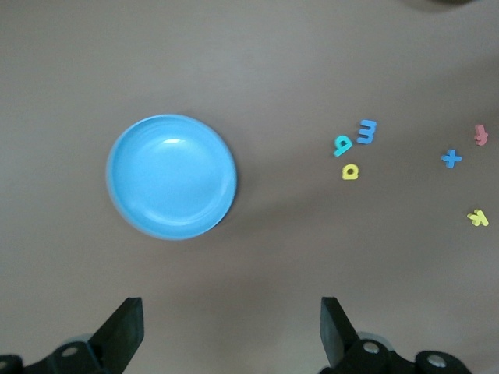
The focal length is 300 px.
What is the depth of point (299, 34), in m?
0.441
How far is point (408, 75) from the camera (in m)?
0.458
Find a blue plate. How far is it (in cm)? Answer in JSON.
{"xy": [172, 177], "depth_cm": 48.2}
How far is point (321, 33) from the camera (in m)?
0.442
